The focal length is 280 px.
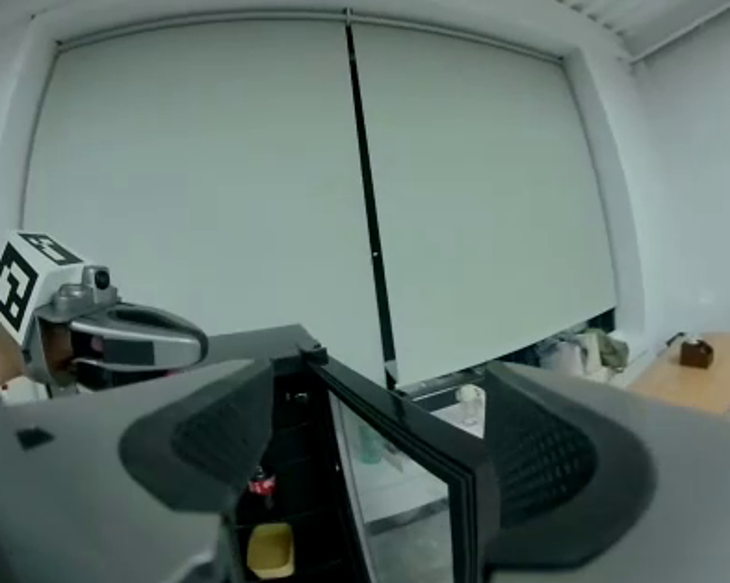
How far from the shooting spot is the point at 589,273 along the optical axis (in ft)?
5.263

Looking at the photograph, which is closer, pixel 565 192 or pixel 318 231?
pixel 318 231

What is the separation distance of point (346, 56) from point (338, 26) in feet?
0.742

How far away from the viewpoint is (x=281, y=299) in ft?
3.865

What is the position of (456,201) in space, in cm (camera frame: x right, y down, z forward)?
(46.4, -44.4, 132.0)

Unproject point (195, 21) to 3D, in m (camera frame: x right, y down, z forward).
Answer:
(-0.923, -1.353, 0.902)

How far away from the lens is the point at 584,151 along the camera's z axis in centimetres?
156.2

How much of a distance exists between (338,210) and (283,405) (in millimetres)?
858

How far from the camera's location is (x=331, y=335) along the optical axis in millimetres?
1242

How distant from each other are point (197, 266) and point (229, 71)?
94.7 cm

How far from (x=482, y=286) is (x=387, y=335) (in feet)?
1.798

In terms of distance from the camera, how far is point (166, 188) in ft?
3.318

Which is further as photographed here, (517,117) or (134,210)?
(517,117)

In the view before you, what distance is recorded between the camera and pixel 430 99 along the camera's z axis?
4.098 ft

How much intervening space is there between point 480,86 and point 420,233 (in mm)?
1039

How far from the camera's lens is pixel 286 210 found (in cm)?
114.9

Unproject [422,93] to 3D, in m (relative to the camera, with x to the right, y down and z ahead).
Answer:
(0.313, -1.045, 1.236)

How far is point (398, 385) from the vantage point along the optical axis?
4.318ft

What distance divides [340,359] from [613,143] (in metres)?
2.267

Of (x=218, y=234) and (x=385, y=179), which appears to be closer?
(x=218, y=234)

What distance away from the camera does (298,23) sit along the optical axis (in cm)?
104.7
